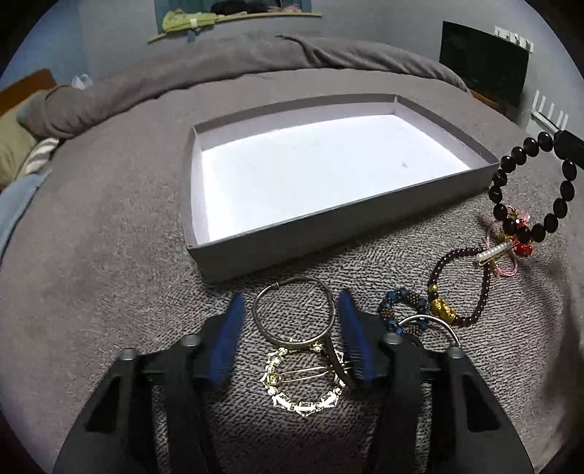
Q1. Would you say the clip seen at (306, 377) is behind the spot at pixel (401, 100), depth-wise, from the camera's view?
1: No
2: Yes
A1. 1

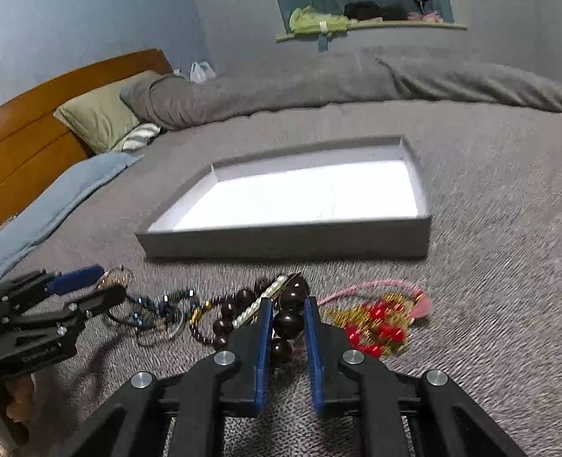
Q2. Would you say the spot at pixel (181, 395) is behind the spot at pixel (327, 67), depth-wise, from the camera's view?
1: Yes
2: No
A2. 2

